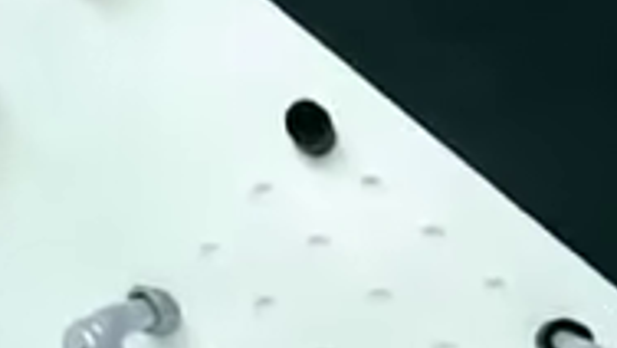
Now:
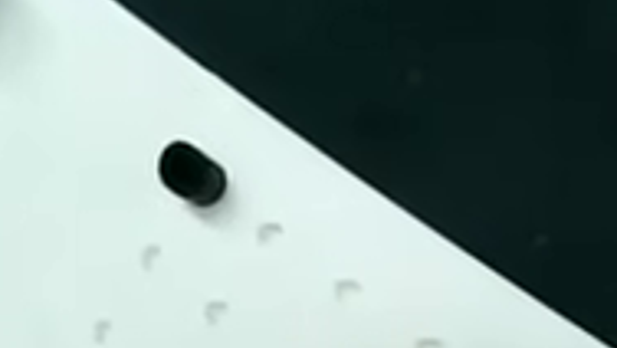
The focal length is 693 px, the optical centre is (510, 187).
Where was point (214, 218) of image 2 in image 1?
[323, 166]
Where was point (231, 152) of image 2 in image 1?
[339, 113]
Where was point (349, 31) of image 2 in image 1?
[442, 26]
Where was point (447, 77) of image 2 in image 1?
[521, 75]
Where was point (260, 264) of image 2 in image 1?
[360, 208]
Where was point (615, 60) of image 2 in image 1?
out of view
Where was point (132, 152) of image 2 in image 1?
[255, 103]
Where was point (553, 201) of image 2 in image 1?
[596, 183]
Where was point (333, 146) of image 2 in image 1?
[423, 118]
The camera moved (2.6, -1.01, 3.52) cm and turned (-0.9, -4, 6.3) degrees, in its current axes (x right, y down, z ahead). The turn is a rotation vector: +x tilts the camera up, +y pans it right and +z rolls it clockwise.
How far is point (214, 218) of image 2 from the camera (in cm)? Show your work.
In image 1: (323, 166)
Lens distortion: too large to triangulate
Depth ~ 13.5 cm
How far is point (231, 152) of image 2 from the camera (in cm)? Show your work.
In image 1: (339, 113)
Lens distortion: too large to triangulate
Depth ~ 13.8 cm
